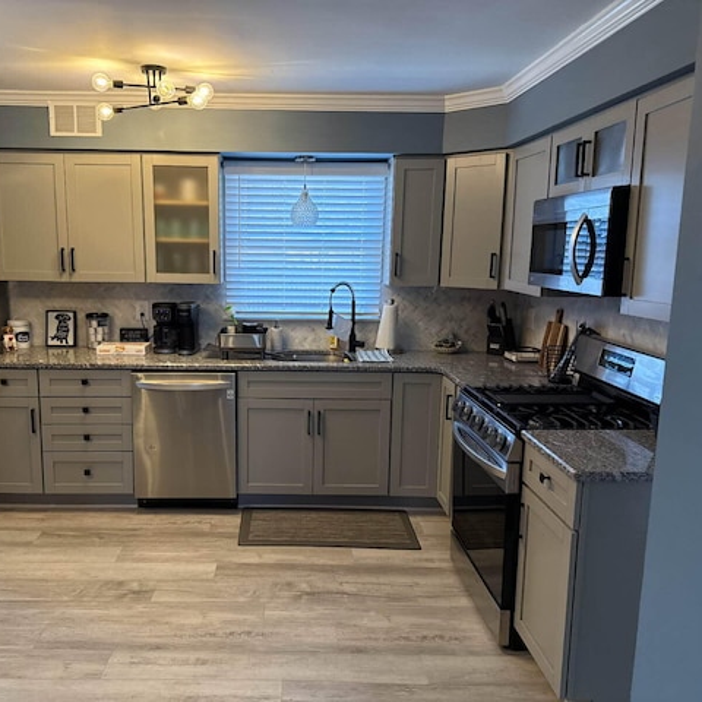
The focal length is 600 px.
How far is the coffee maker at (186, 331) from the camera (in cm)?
389.3
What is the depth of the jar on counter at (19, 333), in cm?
396.5
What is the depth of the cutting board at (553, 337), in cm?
342.4
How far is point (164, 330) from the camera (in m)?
3.87
